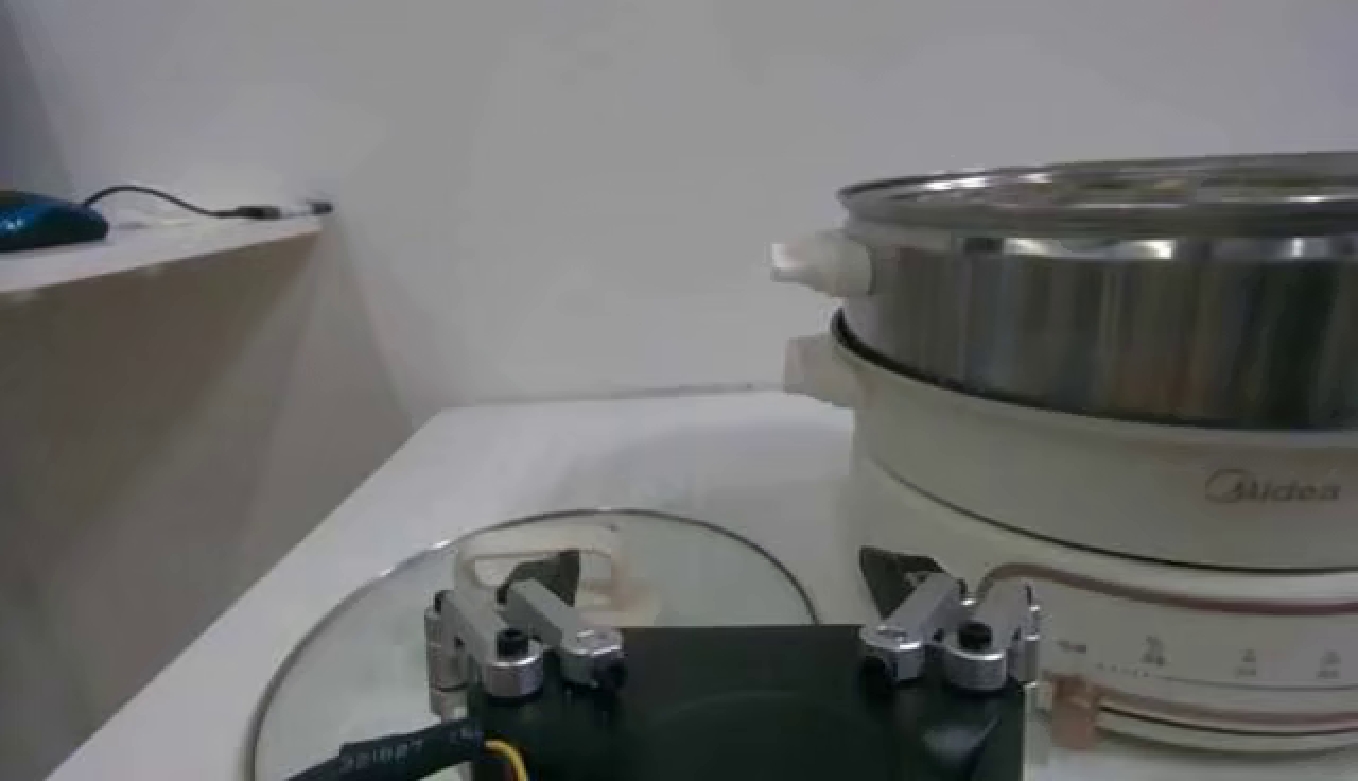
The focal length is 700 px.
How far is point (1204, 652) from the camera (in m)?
0.26
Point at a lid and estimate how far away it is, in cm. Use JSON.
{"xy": [671, 574], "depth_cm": 42.7}
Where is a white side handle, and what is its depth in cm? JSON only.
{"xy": [822, 262], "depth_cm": 32.5}
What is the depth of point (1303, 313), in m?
0.21
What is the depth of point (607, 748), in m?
0.13
